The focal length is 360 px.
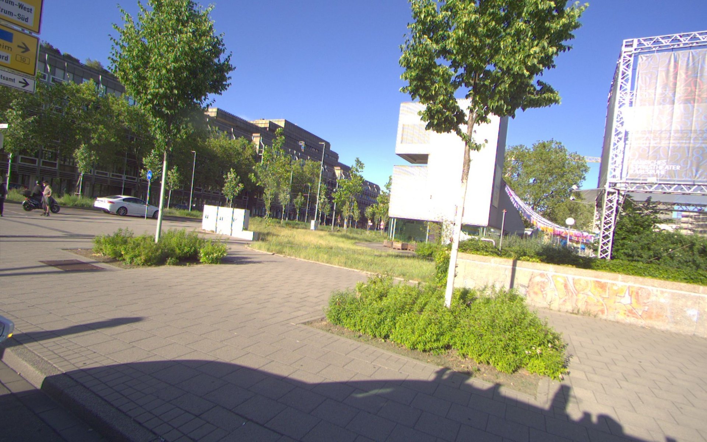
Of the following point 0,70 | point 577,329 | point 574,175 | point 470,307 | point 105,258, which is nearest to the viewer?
point 470,307

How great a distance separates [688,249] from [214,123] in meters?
15.5

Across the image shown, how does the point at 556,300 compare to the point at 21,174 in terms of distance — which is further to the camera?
the point at 21,174

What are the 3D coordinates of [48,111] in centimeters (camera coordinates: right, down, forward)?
(-3916, -1465, 4644)

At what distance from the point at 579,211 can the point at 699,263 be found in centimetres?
6317

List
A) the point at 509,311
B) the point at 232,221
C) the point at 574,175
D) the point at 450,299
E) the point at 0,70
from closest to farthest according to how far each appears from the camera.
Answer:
the point at 509,311, the point at 450,299, the point at 0,70, the point at 232,221, the point at 574,175

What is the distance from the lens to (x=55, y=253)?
790 cm

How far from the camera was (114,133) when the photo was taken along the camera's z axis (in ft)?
171

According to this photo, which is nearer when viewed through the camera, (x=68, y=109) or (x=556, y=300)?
(x=556, y=300)

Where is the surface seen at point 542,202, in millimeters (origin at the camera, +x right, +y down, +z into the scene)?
(33688, -4906, 65304)

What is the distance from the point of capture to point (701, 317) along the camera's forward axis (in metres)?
6.73

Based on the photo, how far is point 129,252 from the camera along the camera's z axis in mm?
7612

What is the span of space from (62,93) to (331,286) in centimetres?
5770

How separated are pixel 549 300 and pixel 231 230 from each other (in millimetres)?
15712

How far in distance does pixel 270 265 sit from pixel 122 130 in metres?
57.1

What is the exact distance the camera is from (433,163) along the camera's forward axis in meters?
34.0

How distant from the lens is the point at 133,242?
7.81 metres

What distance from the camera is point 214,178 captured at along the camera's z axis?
69.6m

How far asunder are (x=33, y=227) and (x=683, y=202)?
84.3 feet

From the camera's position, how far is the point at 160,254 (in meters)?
7.70

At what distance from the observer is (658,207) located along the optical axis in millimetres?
13988

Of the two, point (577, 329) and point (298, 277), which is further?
point (298, 277)

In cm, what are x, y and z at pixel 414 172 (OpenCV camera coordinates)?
(564, -541, 3484)
